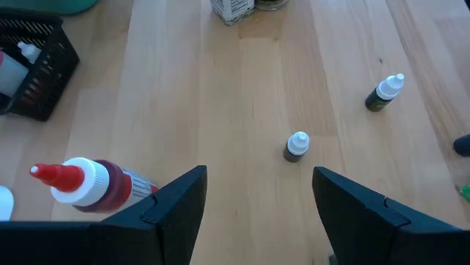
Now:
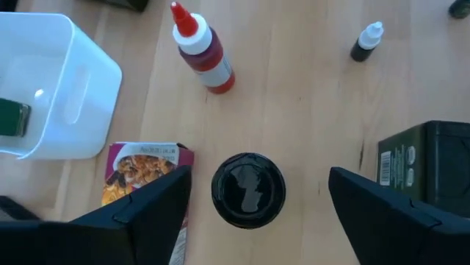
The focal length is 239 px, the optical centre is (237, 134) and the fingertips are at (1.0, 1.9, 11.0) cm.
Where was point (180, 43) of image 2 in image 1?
[67, 201]
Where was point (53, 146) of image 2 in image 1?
out of view
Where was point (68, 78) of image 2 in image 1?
out of view
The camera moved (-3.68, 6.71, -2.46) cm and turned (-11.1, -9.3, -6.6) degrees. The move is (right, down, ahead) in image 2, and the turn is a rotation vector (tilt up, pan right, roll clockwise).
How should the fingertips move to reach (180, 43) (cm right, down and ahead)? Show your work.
In image 1: (67, 201)
Lens distortion: small
With the camera's turn undone = (67, 201) rotated by (11.1, 9.3, 6.6) degrees = (120, 134)
Disparity in y = 134 − 43 = 91 px
Pixels from centre = 134 − 134 = 0 px
Depth = (focal length × move down − pixels from centre × move ahead) / disparity = (239 × 6.71 − 0 × (-2.46)) / 91 = (1603.69 − 0) / 91 = 1603.69 / 91 = 17.6 cm
Right of the camera = (x − centre x) × depth / focal length = (180 − 237) × 17.6 / 239 = -4.2 cm
Down from the camera = (y − centre y) × depth / focal length = (43 − 134) × 17.6 / 239 = -6.7 cm
Offset = (right, down, depth) − fingertips = (-4.2, -6.7, 17.6) − (1.0, 1.9, 11.0) = (-5.2, -8.6, 6.6) cm
Between the fingers? no
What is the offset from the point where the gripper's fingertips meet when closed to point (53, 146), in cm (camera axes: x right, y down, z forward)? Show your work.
In image 1: out of view, so can't triangulate
Depth ≈ 21.6 cm
Right of the camera ≈ -16.8 cm
Down from the camera ≈ 1.1 cm
Offset = (right, down, depth) − fingertips = (-16.8, 1.1, 21.6) − (1.0, 1.9, 11.0) = (-17.8, -0.8, 10.6) cm
Between the fingers? no
